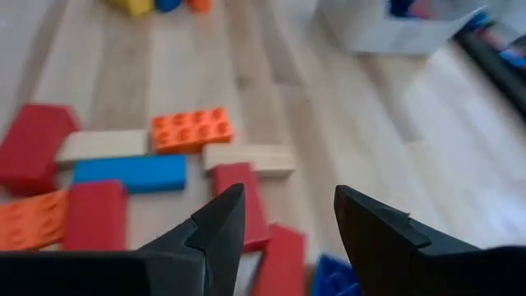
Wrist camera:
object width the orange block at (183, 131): 3.3 cm
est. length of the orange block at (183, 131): 6.3 cm
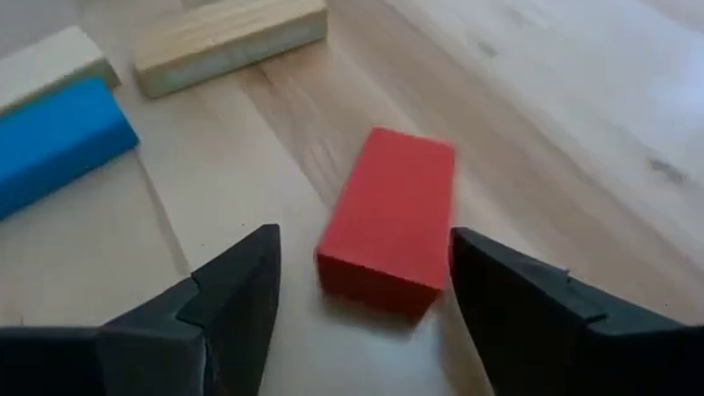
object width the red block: 2.9 cm
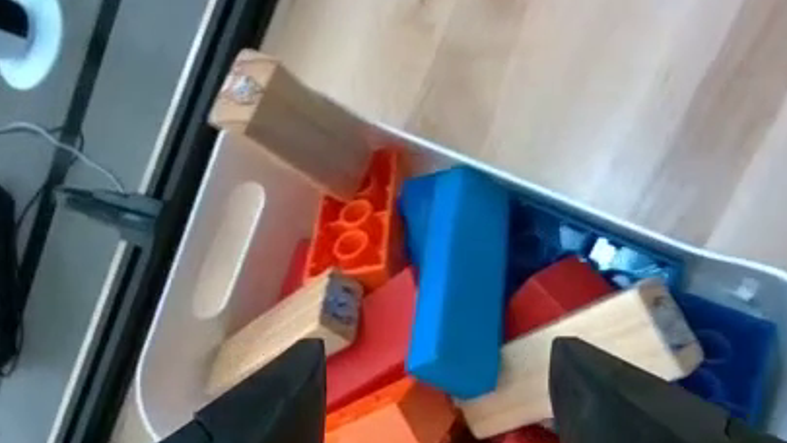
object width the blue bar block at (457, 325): 2.7 cm
